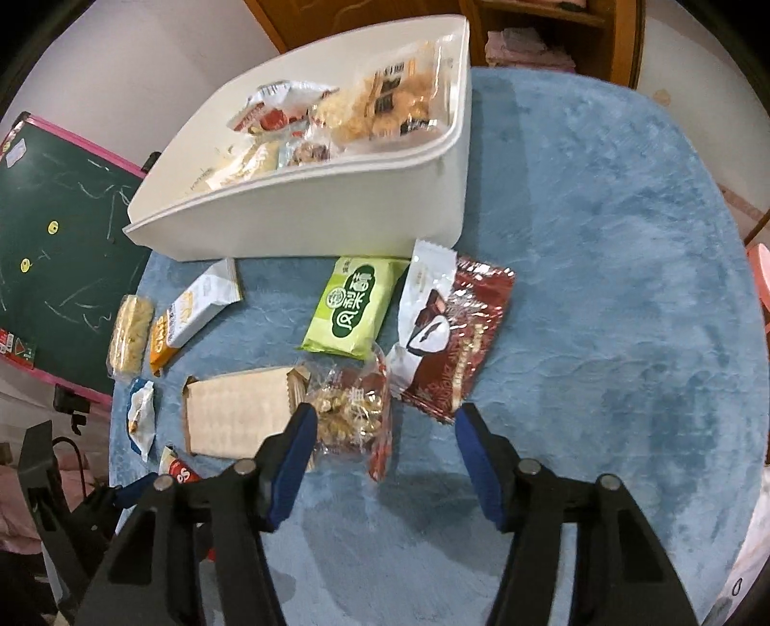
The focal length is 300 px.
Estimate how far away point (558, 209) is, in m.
0.156
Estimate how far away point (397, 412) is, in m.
0.151
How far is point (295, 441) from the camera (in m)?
0.092
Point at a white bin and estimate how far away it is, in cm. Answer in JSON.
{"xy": [370, 205], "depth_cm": 12.3}
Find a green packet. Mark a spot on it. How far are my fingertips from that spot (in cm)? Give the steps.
Where the fingertips would meet: pixel (388, 412), depth ≈ 12.9 cm
Green packet: pixel (354, 303), depth ≈ 16.1 cm
Forward = object depth − fingertip depth = 16.1 − 12.9 = 3.2 cm
Right of the fingertips ≈ -1.8 cm
Down from the fingertips ≈ -5.2 cm
Total distance = √(forward² + right² + down²) = √(3.2² + (-1.8)² + (-5.2)²) = 6.4 cm
